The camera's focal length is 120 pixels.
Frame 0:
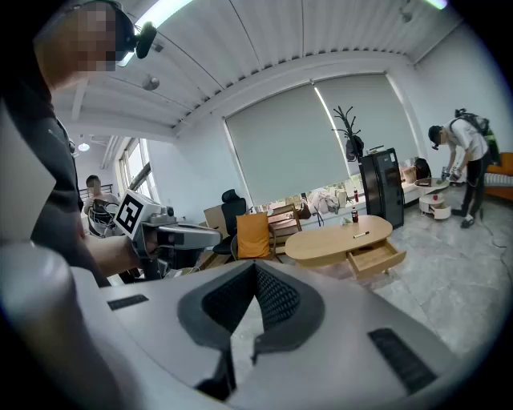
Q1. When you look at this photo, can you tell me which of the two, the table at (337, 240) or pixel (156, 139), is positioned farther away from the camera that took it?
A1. It would be pixel (156, 139).

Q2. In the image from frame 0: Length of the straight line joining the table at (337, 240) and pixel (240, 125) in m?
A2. roughly 2.28 m

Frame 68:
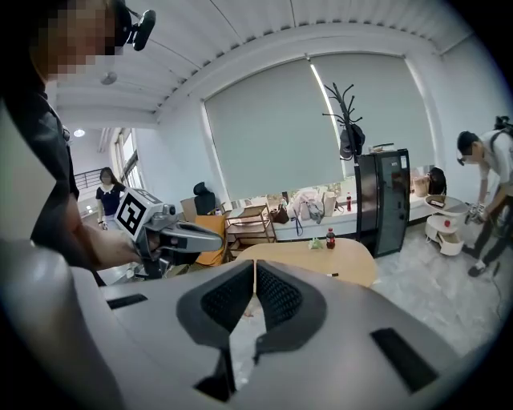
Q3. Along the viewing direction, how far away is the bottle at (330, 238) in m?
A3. It's about 0.76 m away.

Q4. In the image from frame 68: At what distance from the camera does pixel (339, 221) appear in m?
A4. About 1.34 m from the camera.

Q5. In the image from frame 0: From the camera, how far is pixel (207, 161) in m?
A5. Looks like 2.10 m.

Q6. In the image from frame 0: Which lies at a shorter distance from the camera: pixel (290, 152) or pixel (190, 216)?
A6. Closer: pixel (290, 152)

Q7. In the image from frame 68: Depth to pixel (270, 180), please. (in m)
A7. 1.70 m or so.

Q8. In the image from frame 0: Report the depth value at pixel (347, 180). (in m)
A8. Somewhere near 1.71 m.

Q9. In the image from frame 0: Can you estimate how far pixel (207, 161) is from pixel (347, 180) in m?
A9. approx 2.48 m

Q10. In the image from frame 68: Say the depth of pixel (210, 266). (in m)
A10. It's roughly 1.03 m from the lens.

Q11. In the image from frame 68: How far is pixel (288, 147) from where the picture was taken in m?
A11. Close to 1.48 m.

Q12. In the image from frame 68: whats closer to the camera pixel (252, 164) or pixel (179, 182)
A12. Pixel (252, 164), I think.

